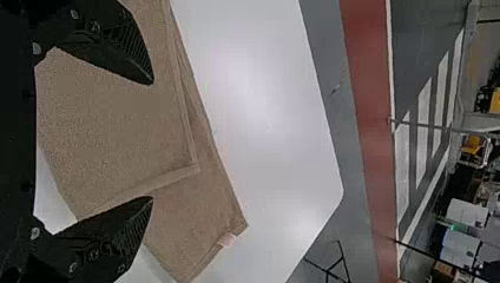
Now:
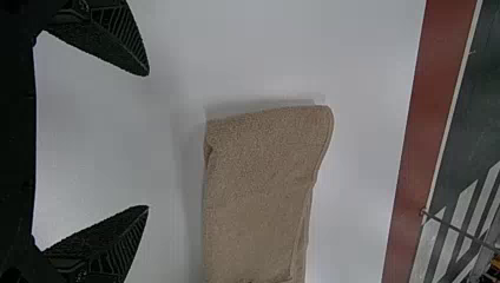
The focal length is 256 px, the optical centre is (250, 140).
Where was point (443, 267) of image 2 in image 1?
[422, 166]
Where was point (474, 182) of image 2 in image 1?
[428, 81]
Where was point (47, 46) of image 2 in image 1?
out of view
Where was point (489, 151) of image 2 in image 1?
[433, 47]
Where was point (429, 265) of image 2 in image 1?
[410, 169]
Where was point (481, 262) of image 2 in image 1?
[453, 151]
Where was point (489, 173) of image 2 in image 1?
[440, 67]
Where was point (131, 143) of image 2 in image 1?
out of view
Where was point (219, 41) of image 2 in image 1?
out of view
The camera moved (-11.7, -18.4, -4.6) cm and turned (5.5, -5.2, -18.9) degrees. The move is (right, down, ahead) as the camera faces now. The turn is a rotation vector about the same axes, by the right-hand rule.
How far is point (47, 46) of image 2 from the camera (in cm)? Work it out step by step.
Same point in image 1: out of view, so can't triangulate
Depth ~ 18.9 cm
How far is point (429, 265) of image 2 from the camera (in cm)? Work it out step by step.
Same point in image 1: (410, 169)
Lens distortion: small
Corrected for the turn = (410, 169) rotated by (-5.5, 5.2, 18.9) degrees = (424, 256)
Parallax in y = 256 - 265 = -9 px, too small to triangulate
Depth ~ 398.1 cm
